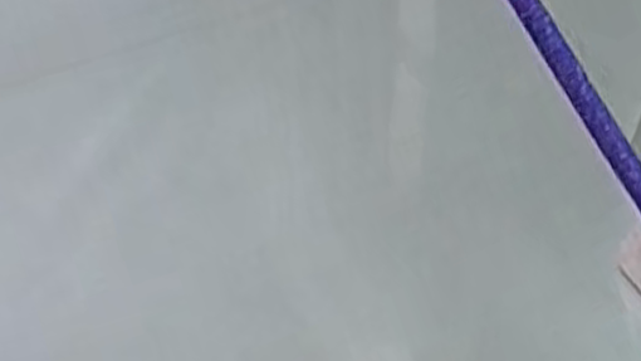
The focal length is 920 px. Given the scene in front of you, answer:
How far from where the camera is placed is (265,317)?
0.693 metres

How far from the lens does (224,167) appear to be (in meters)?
0.815

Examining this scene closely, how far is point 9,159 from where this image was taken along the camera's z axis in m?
0.851

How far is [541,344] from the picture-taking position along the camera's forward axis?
0.684 metres

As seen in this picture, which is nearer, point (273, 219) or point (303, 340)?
point (303, 340)

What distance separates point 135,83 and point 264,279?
28.0 centimetres

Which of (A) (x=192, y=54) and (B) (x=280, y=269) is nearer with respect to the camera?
(B) (x=280, y=269)

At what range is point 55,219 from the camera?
790mm

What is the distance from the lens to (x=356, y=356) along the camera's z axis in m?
0.675

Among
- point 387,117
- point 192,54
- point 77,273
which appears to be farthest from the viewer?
point 192,54

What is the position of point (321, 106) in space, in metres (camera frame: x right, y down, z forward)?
(0.001, -0.068, 0.850)

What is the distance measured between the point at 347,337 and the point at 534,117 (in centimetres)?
31.0

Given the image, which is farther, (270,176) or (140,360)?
(270,176)

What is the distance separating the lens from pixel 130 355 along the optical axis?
695 millimetres

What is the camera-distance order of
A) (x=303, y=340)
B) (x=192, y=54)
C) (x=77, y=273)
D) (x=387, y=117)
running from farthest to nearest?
(x=192, y=54) > (x=387, y=117) > (x=77, y=273) > (x=303, y=340)

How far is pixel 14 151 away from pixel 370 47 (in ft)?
1.207

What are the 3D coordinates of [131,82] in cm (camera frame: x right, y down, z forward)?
(-18.1, -9.3, 89.7)

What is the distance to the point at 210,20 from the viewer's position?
0.991 meters

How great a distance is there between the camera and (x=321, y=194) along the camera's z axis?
767mm

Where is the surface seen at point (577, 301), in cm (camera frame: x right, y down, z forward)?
(20.2, 9.5, 71.0)

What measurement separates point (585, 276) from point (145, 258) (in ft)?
1.170

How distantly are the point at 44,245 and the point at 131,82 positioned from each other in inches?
7.85

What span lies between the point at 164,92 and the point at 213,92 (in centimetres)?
4.8
